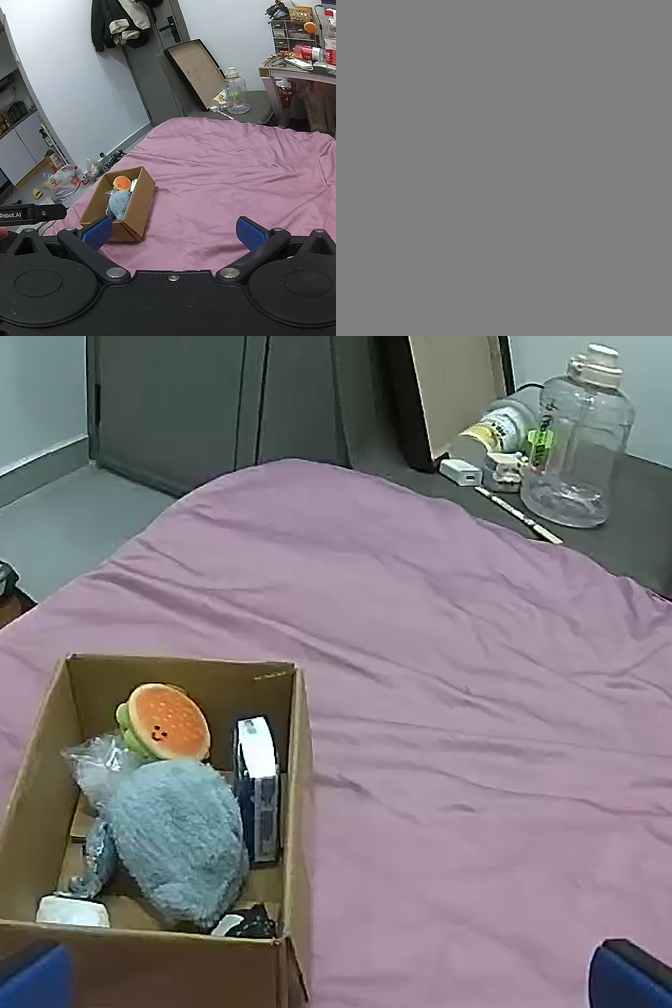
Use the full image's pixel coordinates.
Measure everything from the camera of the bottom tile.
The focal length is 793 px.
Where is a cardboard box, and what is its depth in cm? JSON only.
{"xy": [141, 968], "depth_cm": 36.7}
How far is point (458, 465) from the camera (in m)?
0.997
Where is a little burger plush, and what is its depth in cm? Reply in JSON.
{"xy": [168, 721], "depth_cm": 48.1}
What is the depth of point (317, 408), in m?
1.448
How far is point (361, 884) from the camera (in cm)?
49.2
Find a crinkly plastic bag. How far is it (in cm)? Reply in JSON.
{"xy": [99, 764], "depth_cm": 48.3}
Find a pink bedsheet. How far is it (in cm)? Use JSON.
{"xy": [555, 739], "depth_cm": 60.8}
